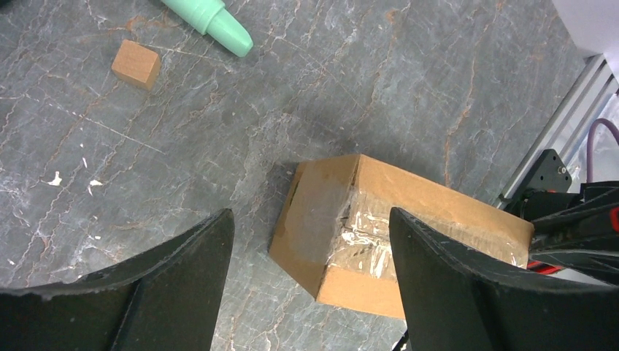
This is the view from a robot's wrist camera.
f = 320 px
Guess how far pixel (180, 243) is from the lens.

4.0 in.

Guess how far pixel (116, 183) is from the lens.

9.8 in.

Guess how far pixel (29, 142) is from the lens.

9.0 in.

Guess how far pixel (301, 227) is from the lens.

9.5 in.

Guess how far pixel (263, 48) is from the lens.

11.6 in.

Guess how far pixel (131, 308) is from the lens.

2.6 in.

